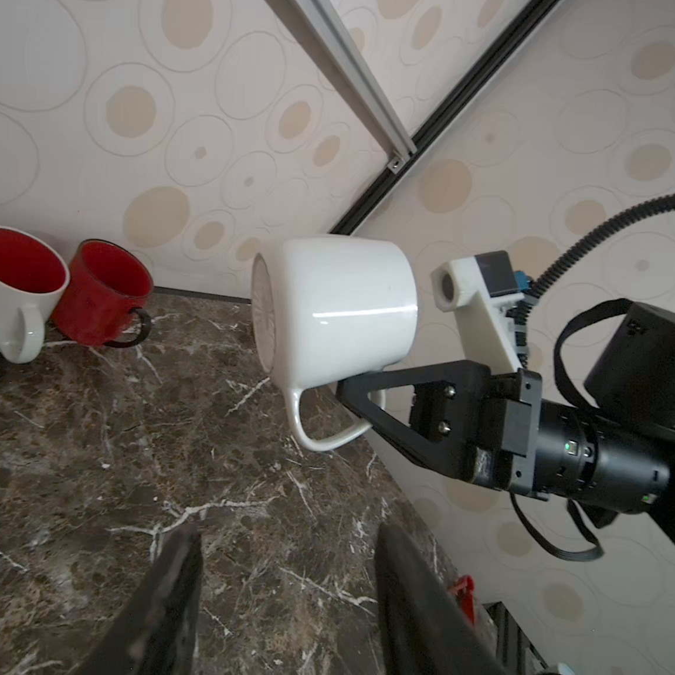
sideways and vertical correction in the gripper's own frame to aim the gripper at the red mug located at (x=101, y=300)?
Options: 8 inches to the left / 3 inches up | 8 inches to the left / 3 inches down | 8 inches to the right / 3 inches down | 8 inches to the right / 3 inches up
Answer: 8 inches to the left / 3 inches down
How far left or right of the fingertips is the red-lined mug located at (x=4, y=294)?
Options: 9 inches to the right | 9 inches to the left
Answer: 9 inches to the left
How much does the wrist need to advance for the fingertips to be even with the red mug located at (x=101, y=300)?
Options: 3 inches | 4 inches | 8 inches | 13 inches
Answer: 13 inches
